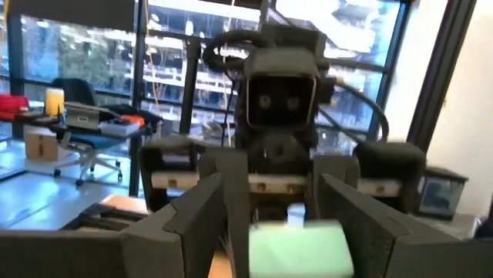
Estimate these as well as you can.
Should the hand be moved left or right to match up with the green block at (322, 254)?
Answer: right
What depth does the camera see the green block at (inches)?
Answer: 2.8
